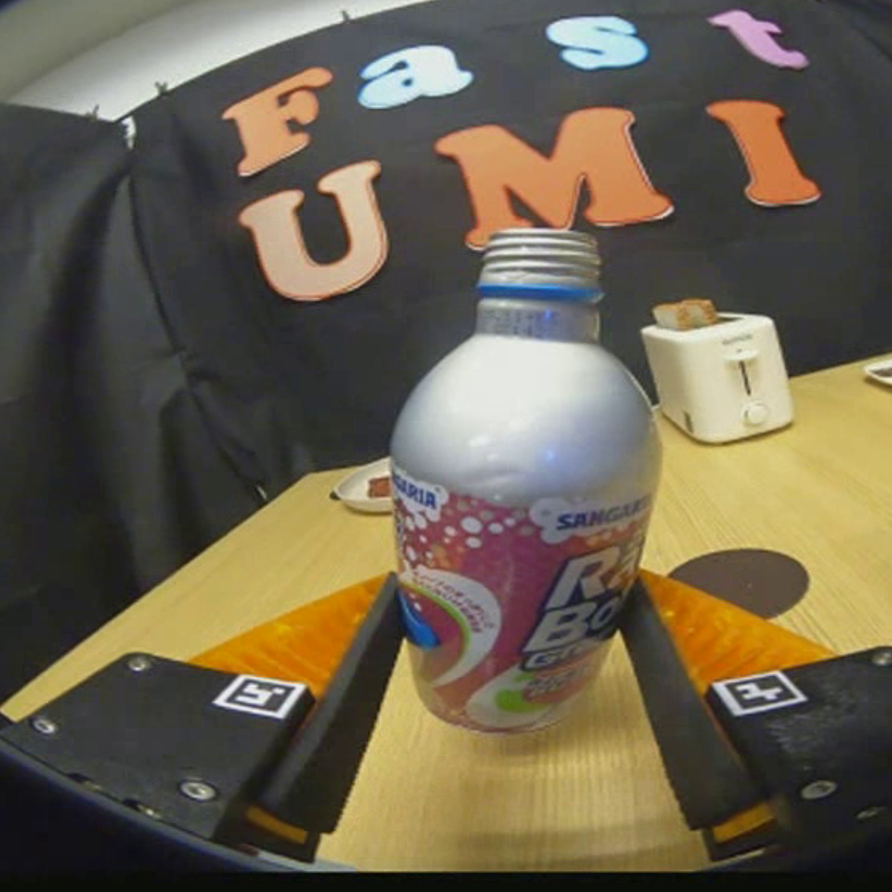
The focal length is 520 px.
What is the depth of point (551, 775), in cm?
17.9
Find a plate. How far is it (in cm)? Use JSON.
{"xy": [351, 489], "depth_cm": 68.7}
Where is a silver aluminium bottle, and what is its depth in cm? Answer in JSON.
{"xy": [522, 441], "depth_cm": 10.1}
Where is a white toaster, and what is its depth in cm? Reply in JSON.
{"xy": [721, 377], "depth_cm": 54.2}
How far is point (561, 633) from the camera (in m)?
0.115
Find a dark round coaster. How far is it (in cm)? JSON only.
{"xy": [750, 577], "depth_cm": 28.8}
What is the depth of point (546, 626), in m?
0.113
